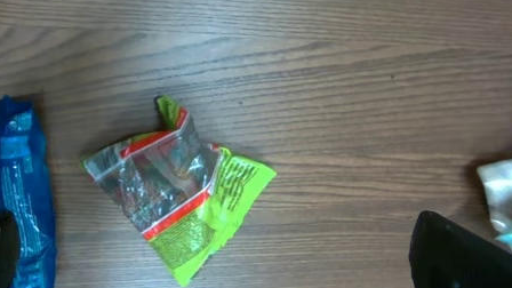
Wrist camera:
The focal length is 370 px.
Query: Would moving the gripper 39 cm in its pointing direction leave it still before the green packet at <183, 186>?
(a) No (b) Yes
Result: (a)
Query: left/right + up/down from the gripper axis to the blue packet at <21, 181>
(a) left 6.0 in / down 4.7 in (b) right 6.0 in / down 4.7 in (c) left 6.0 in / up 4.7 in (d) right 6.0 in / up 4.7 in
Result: (a)
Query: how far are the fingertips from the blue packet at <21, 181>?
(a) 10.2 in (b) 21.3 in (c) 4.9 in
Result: (a)
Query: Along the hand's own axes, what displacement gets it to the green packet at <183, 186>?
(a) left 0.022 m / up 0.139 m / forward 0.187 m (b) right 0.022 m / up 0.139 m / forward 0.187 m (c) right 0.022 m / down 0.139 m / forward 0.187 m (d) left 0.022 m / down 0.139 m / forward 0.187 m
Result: (d)
